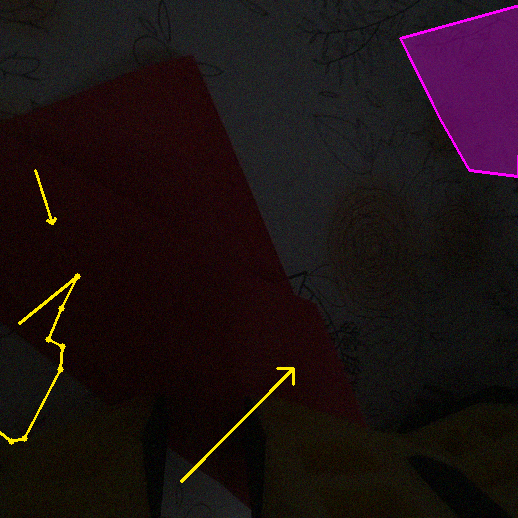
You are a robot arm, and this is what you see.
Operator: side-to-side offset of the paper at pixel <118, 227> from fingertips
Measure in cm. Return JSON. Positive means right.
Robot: {"right_cm": -1.8}
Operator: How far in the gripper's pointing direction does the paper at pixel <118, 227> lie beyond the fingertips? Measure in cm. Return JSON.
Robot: {"answer_cm": 1.0}
